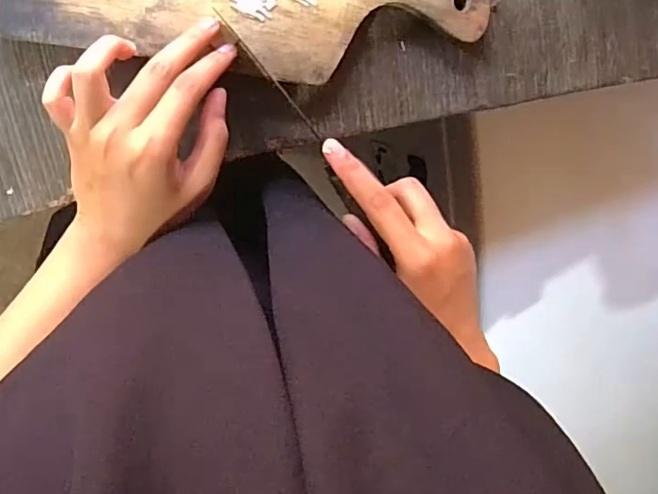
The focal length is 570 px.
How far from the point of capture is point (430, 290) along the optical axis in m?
0.325

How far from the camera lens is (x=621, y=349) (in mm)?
695

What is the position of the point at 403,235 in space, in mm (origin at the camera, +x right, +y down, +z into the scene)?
(43, -6, 324)

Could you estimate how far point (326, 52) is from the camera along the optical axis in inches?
13.59

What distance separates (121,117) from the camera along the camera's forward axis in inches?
11.02

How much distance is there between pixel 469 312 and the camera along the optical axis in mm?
348

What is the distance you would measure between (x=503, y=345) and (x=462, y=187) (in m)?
0.185

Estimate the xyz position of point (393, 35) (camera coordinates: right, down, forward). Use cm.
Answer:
(4.8, -14.4, 37.4)

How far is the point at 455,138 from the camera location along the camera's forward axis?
22.22 inches

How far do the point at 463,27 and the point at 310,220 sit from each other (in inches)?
7.04

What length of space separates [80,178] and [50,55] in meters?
0.080

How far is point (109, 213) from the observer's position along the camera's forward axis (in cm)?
31.0

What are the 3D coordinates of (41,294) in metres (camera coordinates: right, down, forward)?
(-0.175, 0.031, 0.319)

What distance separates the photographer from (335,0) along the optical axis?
33.8cm

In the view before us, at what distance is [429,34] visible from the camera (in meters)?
0.381

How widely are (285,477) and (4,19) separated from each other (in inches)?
11.28
